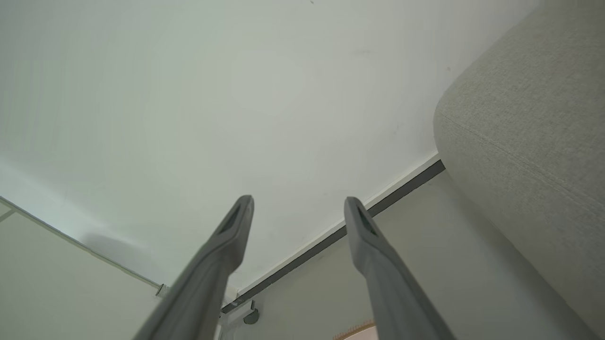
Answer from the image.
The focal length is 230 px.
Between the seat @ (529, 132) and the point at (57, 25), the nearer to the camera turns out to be the seat @ (529, 132).
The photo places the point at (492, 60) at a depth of 316 millimeters.
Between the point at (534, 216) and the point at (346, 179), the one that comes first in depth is the point at (534, 216).
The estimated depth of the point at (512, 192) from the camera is 248 millimeters.
